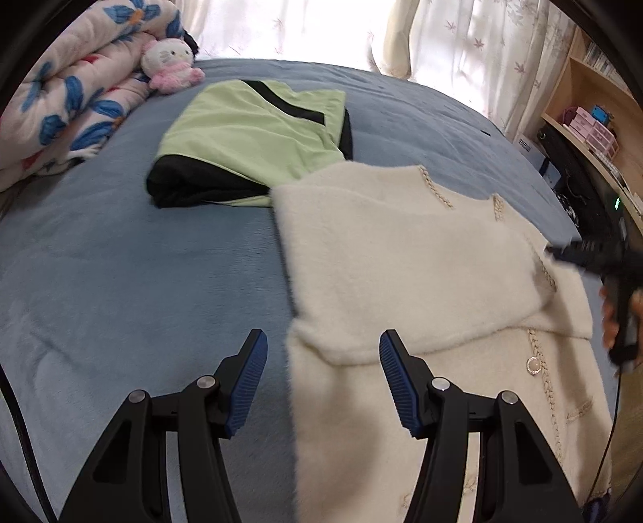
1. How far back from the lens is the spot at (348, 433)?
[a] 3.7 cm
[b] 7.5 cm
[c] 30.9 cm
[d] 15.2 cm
[d]
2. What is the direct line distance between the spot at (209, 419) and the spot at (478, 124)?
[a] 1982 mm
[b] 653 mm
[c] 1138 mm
[c]
